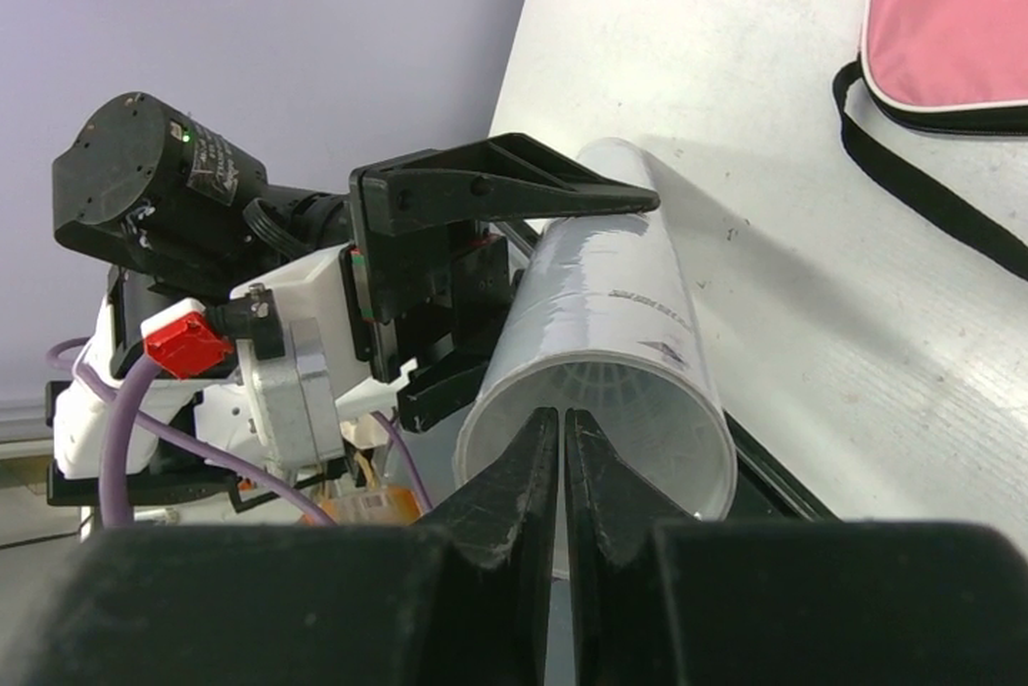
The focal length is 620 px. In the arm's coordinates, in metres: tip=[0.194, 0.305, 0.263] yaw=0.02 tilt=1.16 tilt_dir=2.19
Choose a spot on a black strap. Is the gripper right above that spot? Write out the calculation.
Black strap: at (903, 179)
Where the gripper would land: (977, 372)
Offset right in the image ≈ -0.036 m
Offset up in the image ≈ 0.105 m
Image right, in the arm's axes = (cos(yaw), sin(yaw)) = (cos(0.02), sin(0.02)) = (1.000, 0.020)
Image up, in the arm's axes = (-sin(yaw), cos(yaw)) = (-0.020, 1.000)
Move = offset right × image right + offset up × image up = -0.036 × (1.000, 0.020) + 0.105 × (-0.020, 1.000) = (-0.038, 0.104) m
Target = tip + move = (0.194, 0.305) + (-0.038, 0.104) = (0.156, 0.409) m
Distance to move = √((-0.038)² + 0.104²) = 0.111 m
Lined up (within 0.02 m)? 0.111 ≥ 0.02, so no
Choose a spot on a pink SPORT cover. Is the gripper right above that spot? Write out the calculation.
Pink SPORT cover: at (961, 56)
Where the gripper would land: (977, 372)
Offset right in the image ≈ -0.002 m
Offset up in the image ≈ 0.156 m
Image right, in the arm's axes = (cos(yaw), sin(yaw)) = (cos(0.02), sin(0.02)) = (1.000, 0.020)
Image up, in the arm's axes = (-sin(yaw), cos(yaw)) = (-0.020, 1.000)
Move = offset right × image right + offset up × image up = -0.002 × (1.000, 0.020) + 0.156 × (-0.020, 1.000) = (-0.005, 0.156) m
Target = tip + move = (0.194, 0.305) + (-0.005, 0.156) = (0.189, 0.461) m
Distance to move = √((-0.005)² + 0.156²) = 0.156 m
Lined up (within 0.02 m)? 0.156 ≥ 0.02, so no
